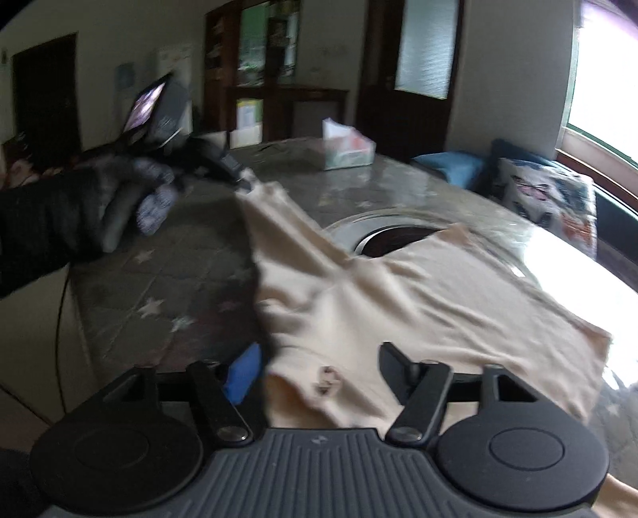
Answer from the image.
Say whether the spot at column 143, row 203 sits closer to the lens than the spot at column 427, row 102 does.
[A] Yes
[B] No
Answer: [A]
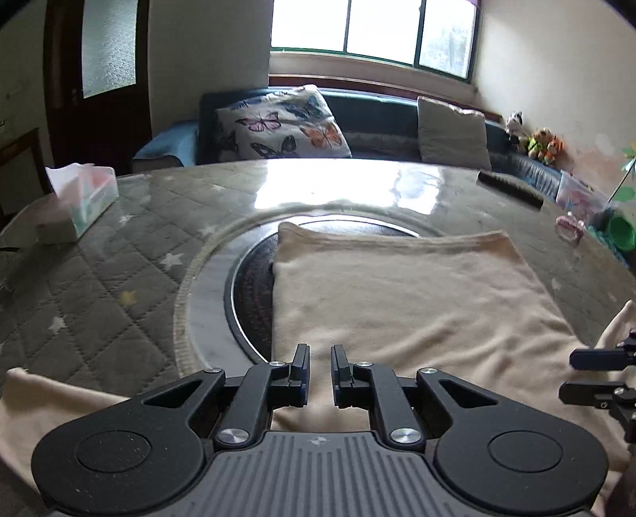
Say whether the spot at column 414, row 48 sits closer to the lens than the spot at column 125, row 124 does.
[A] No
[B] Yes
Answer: [A]
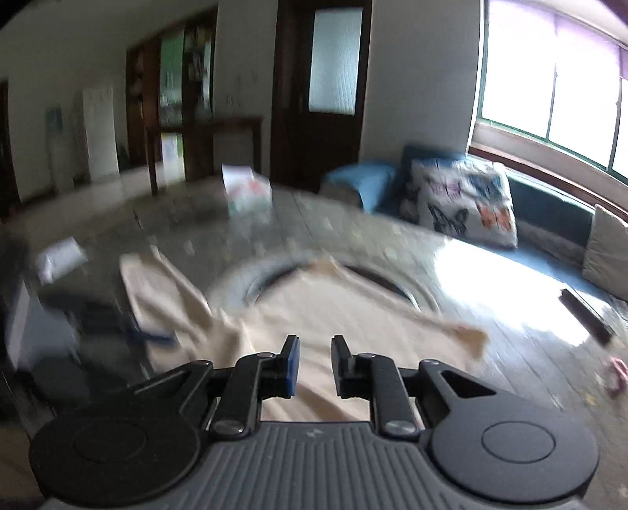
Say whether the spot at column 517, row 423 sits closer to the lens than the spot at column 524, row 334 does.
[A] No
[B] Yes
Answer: [B]
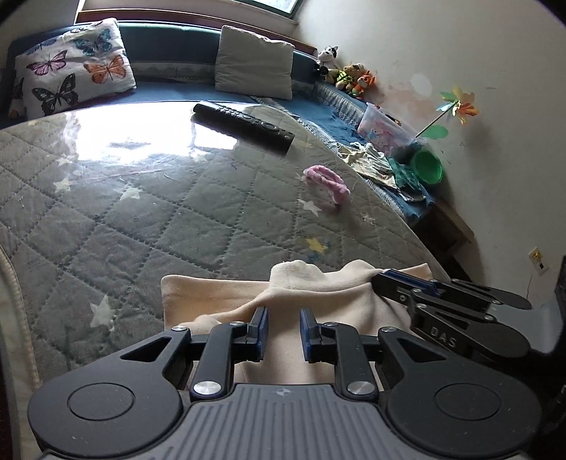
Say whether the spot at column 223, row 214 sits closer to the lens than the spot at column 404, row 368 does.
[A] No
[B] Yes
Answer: [A]
